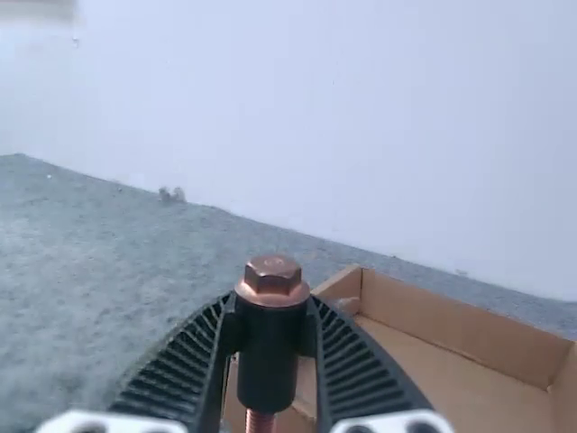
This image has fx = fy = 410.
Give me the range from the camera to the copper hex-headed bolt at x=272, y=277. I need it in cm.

11.3

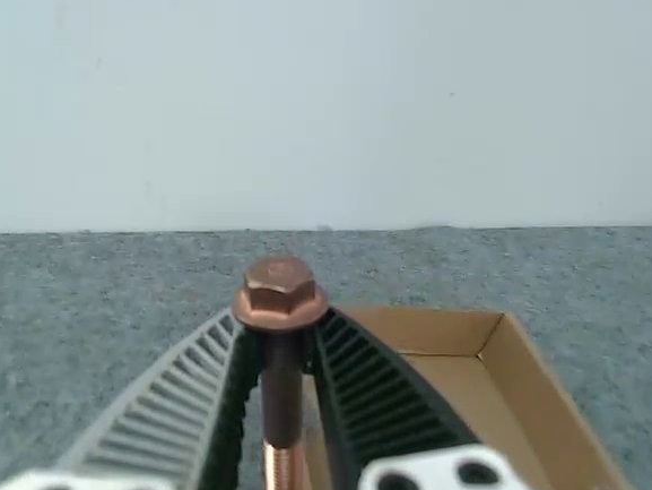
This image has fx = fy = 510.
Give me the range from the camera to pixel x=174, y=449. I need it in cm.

8.1

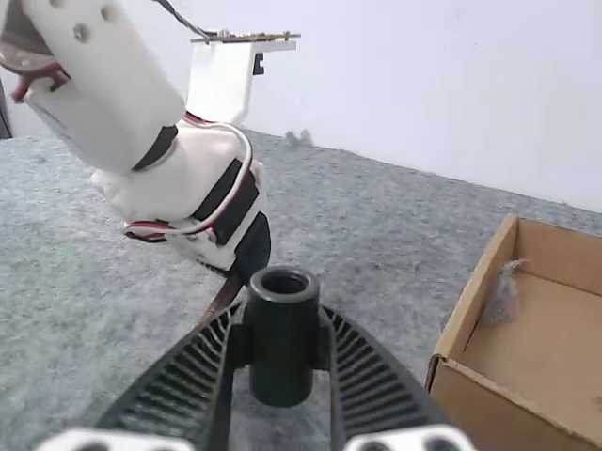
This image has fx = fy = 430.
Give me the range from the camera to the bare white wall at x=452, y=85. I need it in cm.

45.5

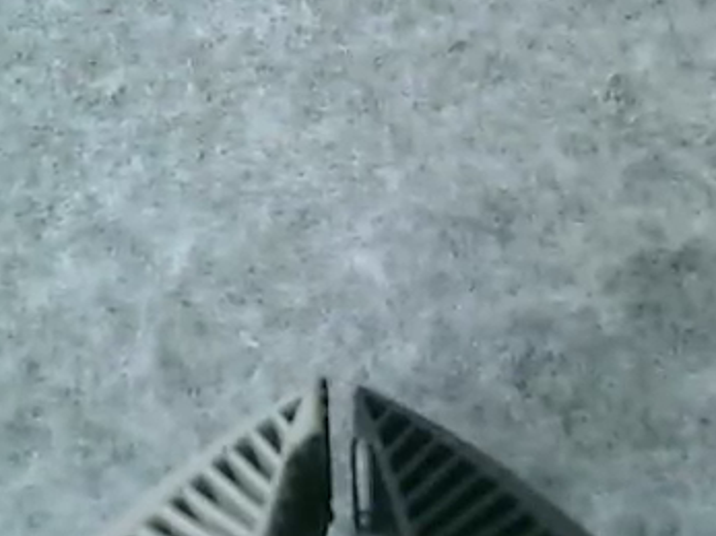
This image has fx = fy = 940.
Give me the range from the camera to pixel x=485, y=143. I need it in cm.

19.0

